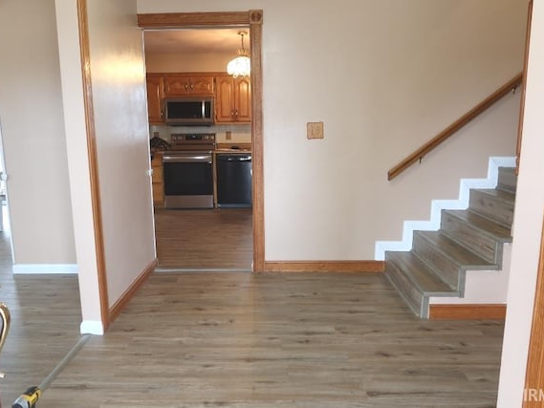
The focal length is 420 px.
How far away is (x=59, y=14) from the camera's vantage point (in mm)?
2323

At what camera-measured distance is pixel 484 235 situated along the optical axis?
9.85 ft

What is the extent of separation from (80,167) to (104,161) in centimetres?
26

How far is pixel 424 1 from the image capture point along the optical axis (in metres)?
3.43

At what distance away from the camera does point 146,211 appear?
3742 millimetres

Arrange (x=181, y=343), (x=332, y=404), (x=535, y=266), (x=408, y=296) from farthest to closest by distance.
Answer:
(x=408, y=296) → (x=181, y=343) → (x=332, y=404) → (x=535, y=266)

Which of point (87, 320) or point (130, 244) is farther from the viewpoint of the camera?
point (130, 244)

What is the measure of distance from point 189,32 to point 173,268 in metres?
3.07

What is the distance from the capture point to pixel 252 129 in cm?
361

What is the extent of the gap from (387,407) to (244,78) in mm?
5867

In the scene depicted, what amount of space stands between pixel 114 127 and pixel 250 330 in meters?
1.66

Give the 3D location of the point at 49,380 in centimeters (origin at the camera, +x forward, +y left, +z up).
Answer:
(217, 116, -92)

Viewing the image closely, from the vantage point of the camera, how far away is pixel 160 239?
5.02m

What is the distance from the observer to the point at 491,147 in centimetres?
364

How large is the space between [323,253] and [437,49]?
1.98 meters

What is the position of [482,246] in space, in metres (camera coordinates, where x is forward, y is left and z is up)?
(3.00, -1.49, -0.31)

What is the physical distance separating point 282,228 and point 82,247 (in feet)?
5.73

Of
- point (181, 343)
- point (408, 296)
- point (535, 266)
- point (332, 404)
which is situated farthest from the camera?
point (408, 296)

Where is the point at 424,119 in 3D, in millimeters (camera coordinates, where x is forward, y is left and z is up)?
(3597, -1295, 717)

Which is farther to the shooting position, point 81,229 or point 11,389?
point 81,229

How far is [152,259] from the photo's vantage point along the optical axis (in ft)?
12.7

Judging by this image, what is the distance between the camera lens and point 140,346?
98.6 inches

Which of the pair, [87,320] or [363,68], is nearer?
[87,320]
